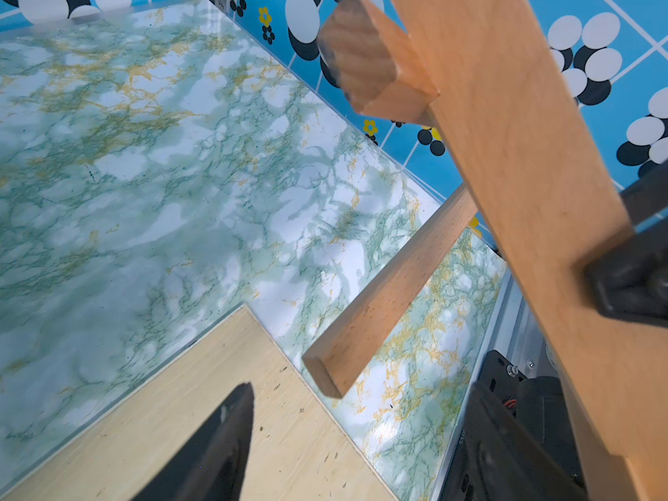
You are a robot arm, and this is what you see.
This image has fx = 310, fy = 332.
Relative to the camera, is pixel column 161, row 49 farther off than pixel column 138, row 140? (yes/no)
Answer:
Yes
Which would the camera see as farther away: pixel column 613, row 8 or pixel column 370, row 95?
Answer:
Pixel column 613, row 8
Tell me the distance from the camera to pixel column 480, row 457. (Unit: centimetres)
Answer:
Approx. 8.6 centimeters
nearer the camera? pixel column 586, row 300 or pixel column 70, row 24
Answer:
Pixel column 586, row 300
